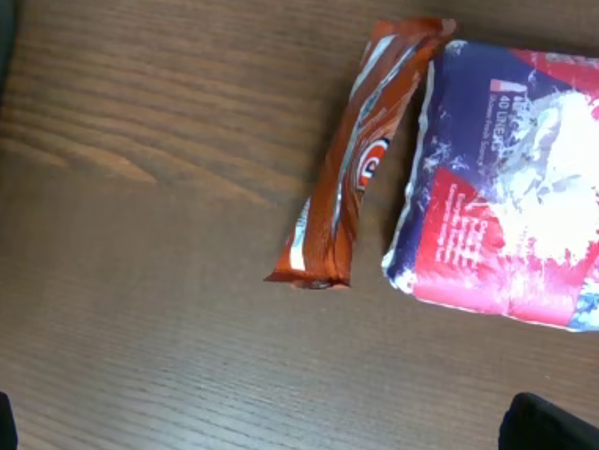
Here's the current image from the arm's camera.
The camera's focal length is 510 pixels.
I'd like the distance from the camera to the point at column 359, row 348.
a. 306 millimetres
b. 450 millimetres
a. 306 millimetres
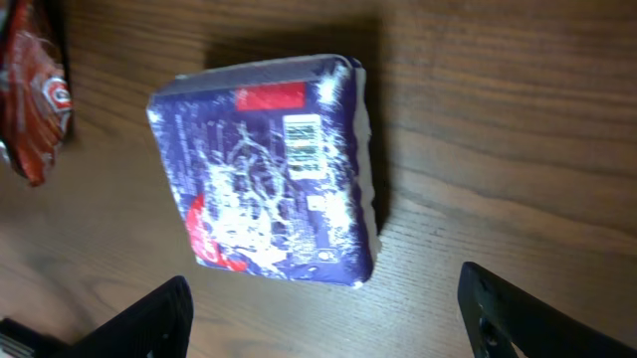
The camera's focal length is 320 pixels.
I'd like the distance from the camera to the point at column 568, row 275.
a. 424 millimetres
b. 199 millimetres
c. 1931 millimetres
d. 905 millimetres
b. 199 millimetres
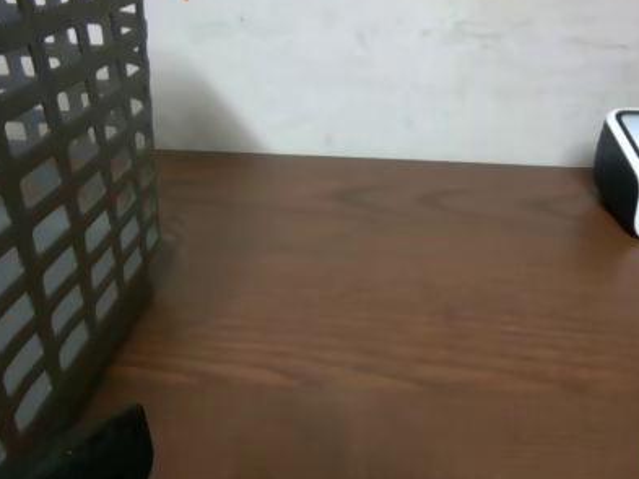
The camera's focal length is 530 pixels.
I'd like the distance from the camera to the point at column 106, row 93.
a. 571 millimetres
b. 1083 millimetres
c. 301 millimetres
c. 301 millimetres
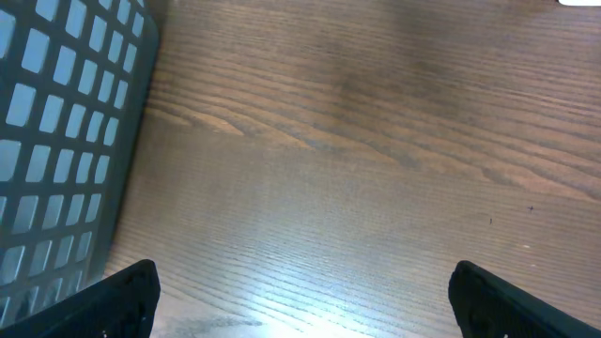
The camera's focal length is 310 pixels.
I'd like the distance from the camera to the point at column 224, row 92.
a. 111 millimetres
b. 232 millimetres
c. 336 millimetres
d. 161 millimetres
c. 336 millimetres
